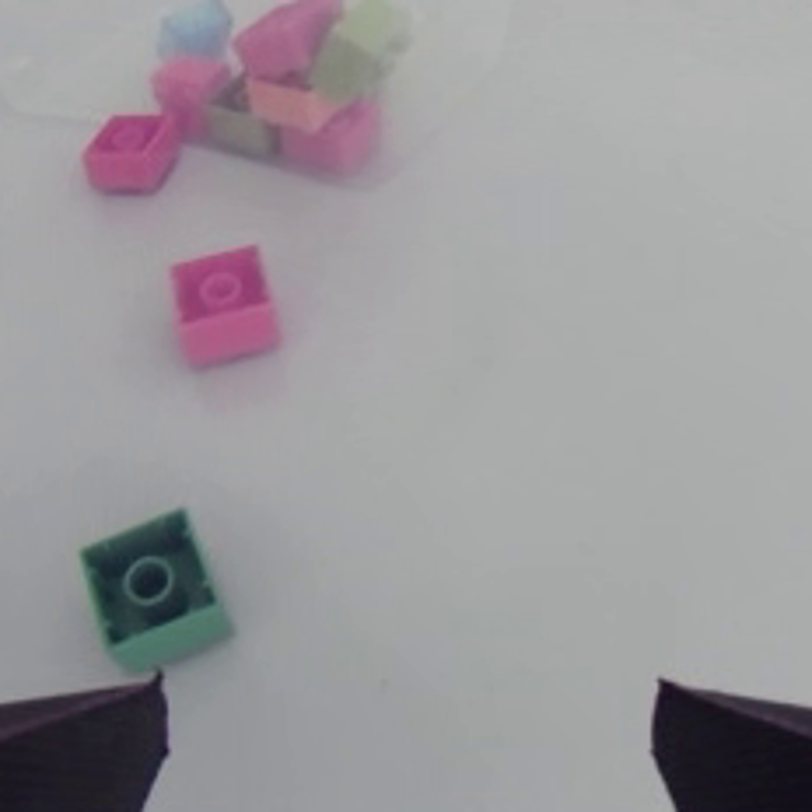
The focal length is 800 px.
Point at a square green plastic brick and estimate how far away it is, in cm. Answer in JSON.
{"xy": [159, 614], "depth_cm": 19.3}
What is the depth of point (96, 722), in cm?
8.0
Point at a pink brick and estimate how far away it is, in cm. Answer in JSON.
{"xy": [229, 323], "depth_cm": 24.0}
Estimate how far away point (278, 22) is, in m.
0.247
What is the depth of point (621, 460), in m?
0.238
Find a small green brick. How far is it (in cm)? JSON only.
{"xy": [369, 36], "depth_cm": 24.8}
